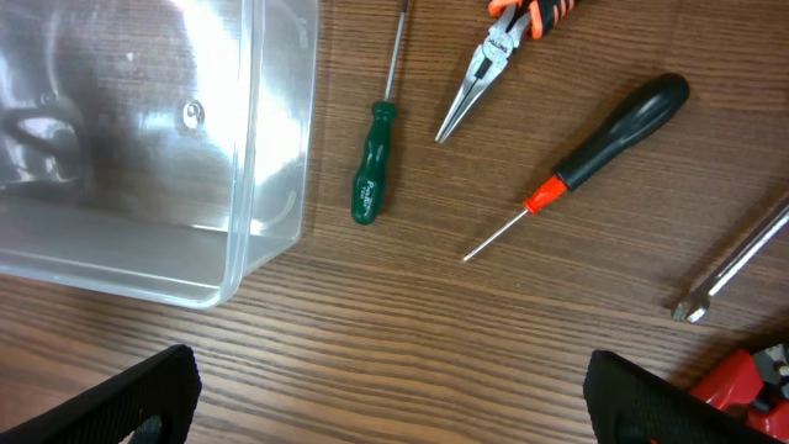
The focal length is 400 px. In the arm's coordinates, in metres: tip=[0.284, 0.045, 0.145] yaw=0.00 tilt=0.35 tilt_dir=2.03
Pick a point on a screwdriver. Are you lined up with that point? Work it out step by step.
Screwdriver: at (650, 106)
Where the gripper would land: (432, 246)
Offset right in the image ≈ 0.110 m
Offset up in the image ≈ 0.080 m
Image right, in the arm's axes = (cos(yaw), sin(yaw)) = (cos(0.00), sin(0.00)) = (1.000, 0.000)
Image up, in the arm's axes = (-sin(yaw), cos(yaw)) = (0.000, 1.000)
Move = offset right × image right + offset up × image up = 0.110 × (1.000, 0.000) + 0.080 × (0.000, 1.000) = (0.110, 0.080) m
Goal = tip + move = (0.284, 0.045) + (0.110, 0.080) = (0.394, 0.125) m
Length of the move = √(0.110² + 0.080²) = 0.136 m
Lined up (within 0.02 m)? 0.136 ≥ 0.02, so no
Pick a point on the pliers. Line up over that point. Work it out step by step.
Pliers: at (535, 17)
Where the gripper would land: (432, 246)
Offset right in the image ≈ 0.053 m
Offset up in the image ≈ 0.127 m
Image right, in the arm's axes = (cos(yaw), sin(yaw)) = (cos(0.00), sin(0.00)) = (1.000, 0.000)
Image up, in the arm's axes = (-sin(yaw), cos(yaw)) = (0.000, 1.000)
Move = offset right × image right + offset up × image up = 0.053 × (1.000, 0.000) + 0.127 × (0.000, 1.000) = (0.053, 0.127) m
Goal = tip + move = (0.284, 0.045) + (0.053, 0.127) = (0.337, 0.172) m
Length of the move = √(0.053² + 0.127²) = 0.138 m
Lined up before the move (within 0.02 m)? 0.138 ≥ 0.02, so no
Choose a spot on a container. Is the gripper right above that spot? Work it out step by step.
Container: at (157, 88)
Where the gripper would land: (432, 246)
Offset right in the image ≈ -0.190 m
Offset up in the image ≈ 0.103 m
Image right, in the arm's axes = (cos(yaw), sin(yaw)) = (cos(0.00), sin(0.00)) = (1.000, 0.000)
Image up, in the arm's axes = (-sin(yaw), cos(yaw)) = (0.000, 1.000)
Move = offset right × image right + offset up × image up = -0.190 × (1.000, 0.000) + 0.103 × (0.000, 1.000) = (-0.190, 0.103) m
Goal = tip + move = (0.284, 0.045) + (-0.190, 0.103) = (0.094, 0.148) m
Length of the move = √((-0.190)² + 0.103²) = 0.216 m
Lined up (within 0.02 m)? 0.216 ≥ 0.02, so no
